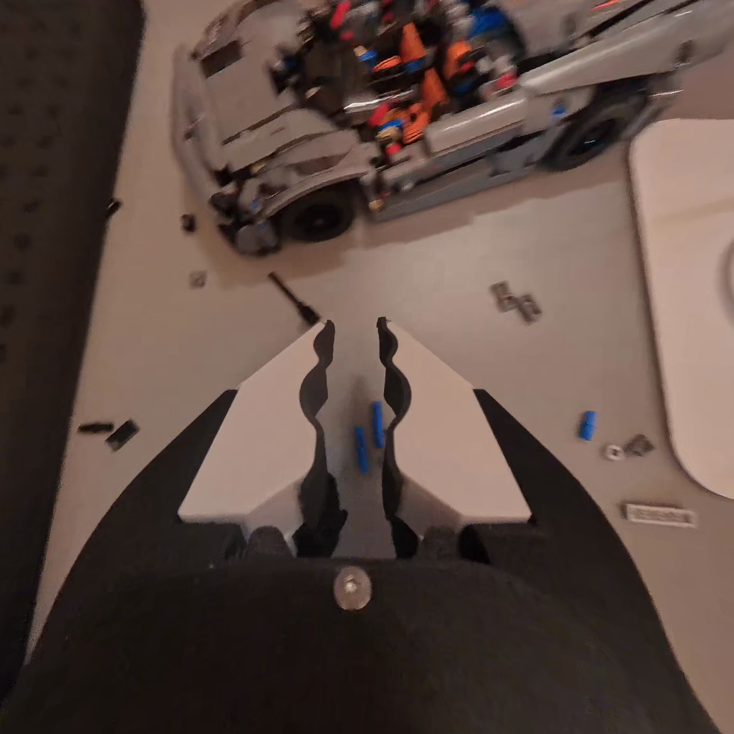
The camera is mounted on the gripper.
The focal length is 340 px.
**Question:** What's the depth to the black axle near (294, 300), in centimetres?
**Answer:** The black axle near (294, 300) sits 19.2 cm from the camera.

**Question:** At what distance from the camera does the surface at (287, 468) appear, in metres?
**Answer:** Along the camera's viewing axis, the surface at (287, 468) is 0.071 m out.

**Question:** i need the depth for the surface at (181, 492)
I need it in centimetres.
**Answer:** The estimated depth of the surface at (181, 492) from the camera is 6.6 cm.

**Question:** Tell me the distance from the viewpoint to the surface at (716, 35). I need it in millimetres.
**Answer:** Along the camera's viewing axis, the surface at (716, 35) is 156 mm out.

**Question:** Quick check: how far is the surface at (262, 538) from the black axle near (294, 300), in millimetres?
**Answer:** The vector from the surface at (262, 538) to the black axle near (294, 300) has a length of 152 mm.

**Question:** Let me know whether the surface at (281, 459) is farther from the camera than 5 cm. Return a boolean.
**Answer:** true

